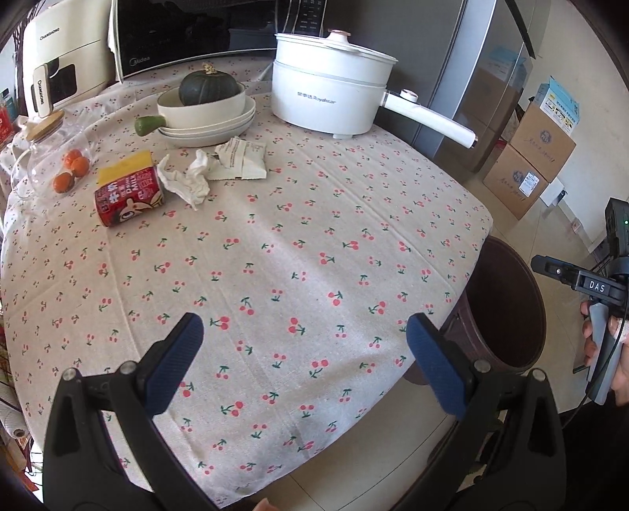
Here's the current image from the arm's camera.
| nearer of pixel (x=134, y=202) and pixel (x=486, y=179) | Pixel (x=134, y=202) |
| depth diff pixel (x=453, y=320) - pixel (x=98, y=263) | 0.08 m |
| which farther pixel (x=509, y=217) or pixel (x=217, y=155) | Pixel (x=509, y=217) |
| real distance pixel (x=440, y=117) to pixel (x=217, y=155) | 0.40 m |
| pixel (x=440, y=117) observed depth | 0.36 m |
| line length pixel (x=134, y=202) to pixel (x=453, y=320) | 0.43 m |
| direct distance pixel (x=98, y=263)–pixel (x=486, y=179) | 1.57 m |
